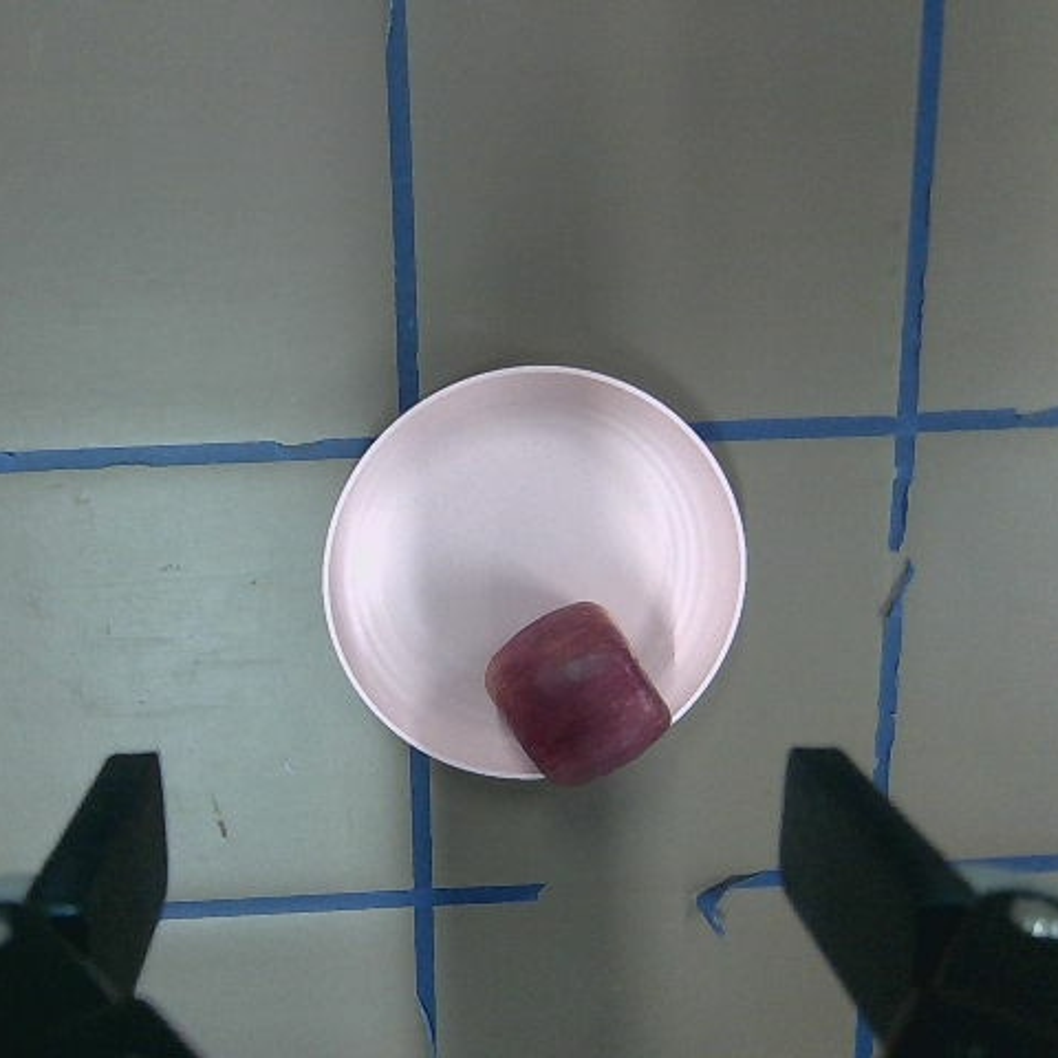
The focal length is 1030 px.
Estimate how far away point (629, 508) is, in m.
0.493
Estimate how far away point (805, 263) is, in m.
0.477
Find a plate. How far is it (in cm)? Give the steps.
Position in the image: (534, 490)
Opposite edges: (335, 648), (727, 483)
Span in pixels = sqrt((727 - 335)^2 + (648 - 483)^2) = 425 px
True span: about 19.5 cm
Distance from the camera = focal length * true span / span in pixels = 1030 * 19.5 / 425 = 47.3 cm
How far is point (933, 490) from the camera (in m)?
0.501
